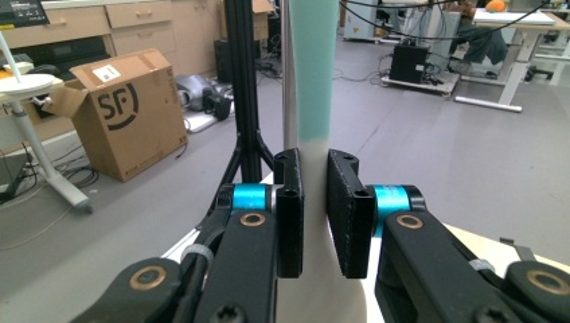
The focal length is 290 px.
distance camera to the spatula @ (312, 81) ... 0.09 meters
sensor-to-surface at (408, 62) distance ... 2.84 meters
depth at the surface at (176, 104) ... 1.81 meters
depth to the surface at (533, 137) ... 2.07 meters
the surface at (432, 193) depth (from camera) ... 1.55 meters
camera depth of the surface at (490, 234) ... 1.29 meters
